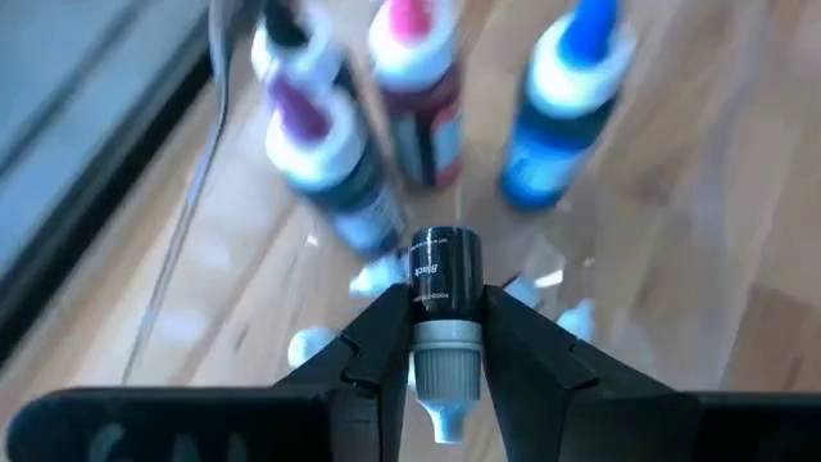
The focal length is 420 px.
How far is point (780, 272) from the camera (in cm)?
19.3
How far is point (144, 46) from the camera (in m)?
0.27
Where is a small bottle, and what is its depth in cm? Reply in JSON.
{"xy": [321, 146], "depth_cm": 12.6}
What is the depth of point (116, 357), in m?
0.22
